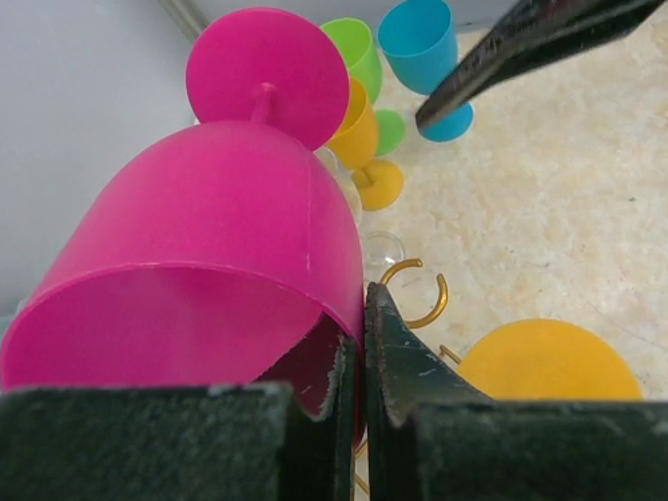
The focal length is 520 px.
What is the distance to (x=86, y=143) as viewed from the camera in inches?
26.18

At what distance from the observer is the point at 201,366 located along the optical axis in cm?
16.2

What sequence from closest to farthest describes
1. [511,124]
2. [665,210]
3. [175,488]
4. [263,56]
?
[175,488] < [263,56] < [665,210] < [511,124]

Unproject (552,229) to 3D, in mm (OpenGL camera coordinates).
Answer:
(245, 24, -572)

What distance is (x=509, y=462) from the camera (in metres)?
0.031

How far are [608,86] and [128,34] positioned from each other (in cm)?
64.4

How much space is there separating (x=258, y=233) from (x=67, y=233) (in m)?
0.615

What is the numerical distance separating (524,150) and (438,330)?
0.803 feet

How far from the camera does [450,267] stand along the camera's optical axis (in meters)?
0.599

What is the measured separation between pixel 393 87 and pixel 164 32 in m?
0.368

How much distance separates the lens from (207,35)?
22.1 centimetres

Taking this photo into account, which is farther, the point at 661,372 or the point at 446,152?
the point at 446,152

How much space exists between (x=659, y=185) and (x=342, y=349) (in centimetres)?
58.0

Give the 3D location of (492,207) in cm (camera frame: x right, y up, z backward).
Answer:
(18.8, 5.1, -60.8)

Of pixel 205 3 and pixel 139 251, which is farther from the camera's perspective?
pixel 205 3

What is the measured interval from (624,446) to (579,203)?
1.980 feet

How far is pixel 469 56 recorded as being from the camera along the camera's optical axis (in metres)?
0.145

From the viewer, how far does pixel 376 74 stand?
577 mm

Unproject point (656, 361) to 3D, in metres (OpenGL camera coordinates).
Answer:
(0.311, -0.107, -0.488)

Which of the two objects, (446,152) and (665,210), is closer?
(665,210)

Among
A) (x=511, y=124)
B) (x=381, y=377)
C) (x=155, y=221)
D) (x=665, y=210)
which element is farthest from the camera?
(x=511, y=124)

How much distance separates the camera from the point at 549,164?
602 millimetres

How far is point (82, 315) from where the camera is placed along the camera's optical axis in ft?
0.461
